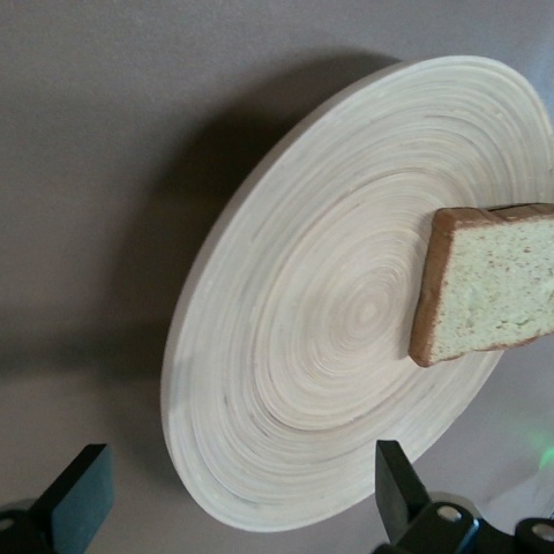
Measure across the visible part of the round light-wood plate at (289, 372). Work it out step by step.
Actual size ≈ 27.2 cm
Edges: (209, 513), (507, 67)
Apparent size = sqrt((507 - 209)^2 + (513 - 67)^2) = 536 px
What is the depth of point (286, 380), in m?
0.271
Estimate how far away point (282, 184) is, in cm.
18.0
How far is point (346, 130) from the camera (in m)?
0.190
